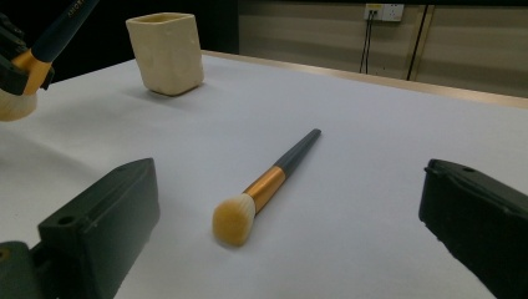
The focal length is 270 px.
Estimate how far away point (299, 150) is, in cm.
26.8
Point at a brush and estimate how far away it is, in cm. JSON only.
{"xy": [237, 209], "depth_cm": 18.8}
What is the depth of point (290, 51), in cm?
161.5
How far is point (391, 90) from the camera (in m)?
0.408
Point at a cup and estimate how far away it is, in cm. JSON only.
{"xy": [163, 31], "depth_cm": 36.9}
